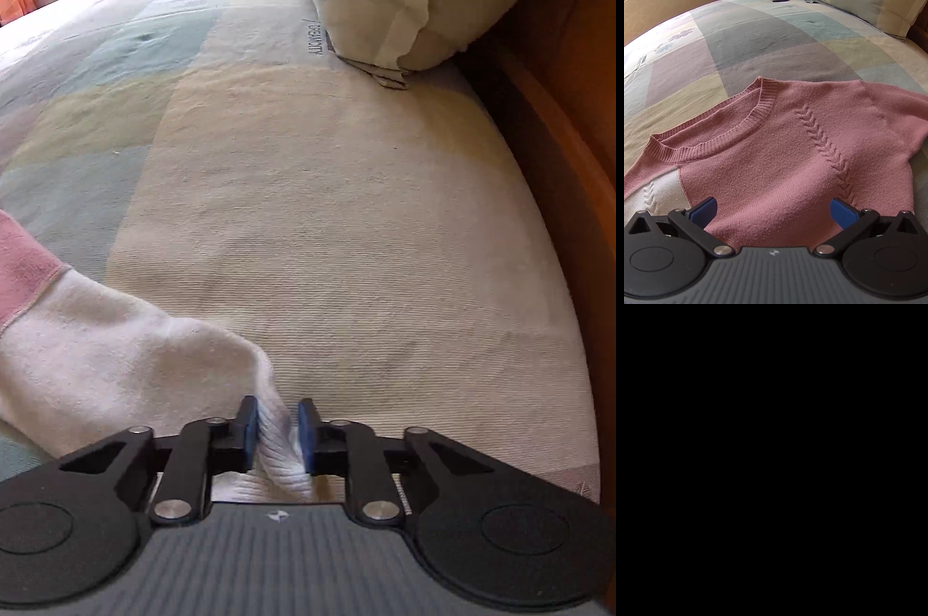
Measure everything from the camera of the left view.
### What's the depth to the surface at (451, 376), in centimetres?
17.8

### What depth does the camera see the surface at (36, 132) at, in centimetres?
23.9

### How far does the white cuff at pixel (280, 451) lie from the point of view of this shot, in centimetres?
13.2

### Taking 29 cm as the threshold, is the surface at (167, 272) beyond it from the camera?
no

### Is the surface at (276, 343) at less than 10 cm from the camera?
no

### Can you tell if the surface at (126, 375) is closer to the camera than the surface at (160, 286)?
yes

### Guess how far the surface at (82, 423) is from the lens. (Unit: centimetres)
12.5

